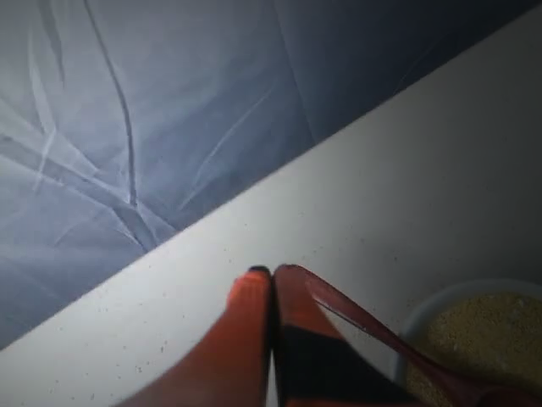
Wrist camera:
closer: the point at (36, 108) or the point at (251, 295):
point at (251, 295)
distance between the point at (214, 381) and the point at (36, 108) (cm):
40
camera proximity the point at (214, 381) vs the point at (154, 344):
point at (214, 381)
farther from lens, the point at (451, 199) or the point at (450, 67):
point at (450, 67)
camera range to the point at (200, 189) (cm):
57
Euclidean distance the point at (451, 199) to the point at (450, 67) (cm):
15
